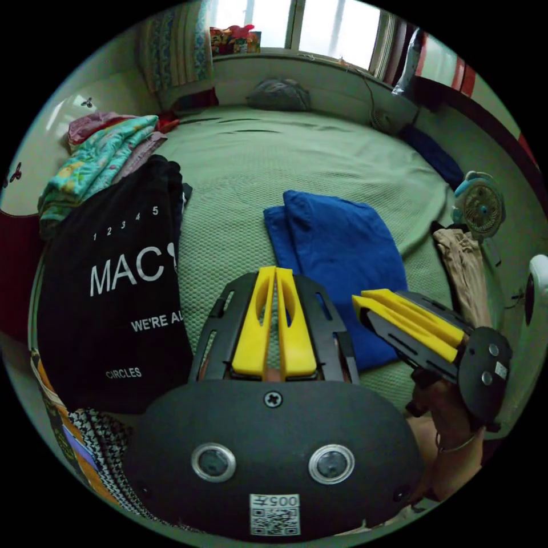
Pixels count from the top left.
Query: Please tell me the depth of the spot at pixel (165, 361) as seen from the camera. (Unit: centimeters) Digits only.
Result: 18.8
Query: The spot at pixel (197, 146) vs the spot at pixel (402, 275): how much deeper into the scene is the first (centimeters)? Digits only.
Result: 20.7
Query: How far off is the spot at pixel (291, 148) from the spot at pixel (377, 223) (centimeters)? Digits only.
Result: 45.2
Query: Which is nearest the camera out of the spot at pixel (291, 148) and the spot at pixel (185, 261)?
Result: spot at pixel (185, 261)
